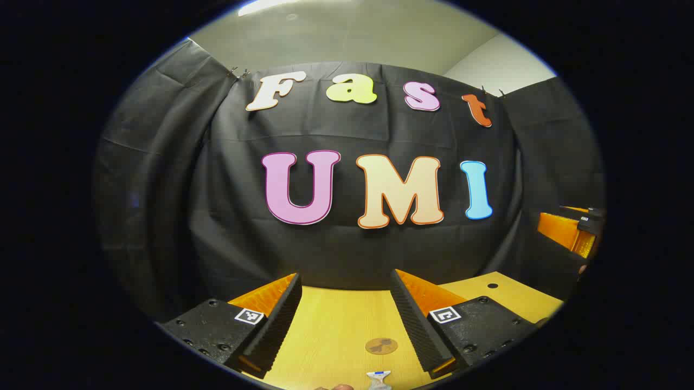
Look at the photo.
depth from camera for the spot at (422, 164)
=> 614 mm, roughly.
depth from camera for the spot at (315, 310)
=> 458 mm, roughly.
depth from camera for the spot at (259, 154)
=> 632 mm, roughly.
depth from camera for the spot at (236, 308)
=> 63 mm, roughly.
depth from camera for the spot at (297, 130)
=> 654 mm, roughly.
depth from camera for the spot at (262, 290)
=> 101 mm, roughly.
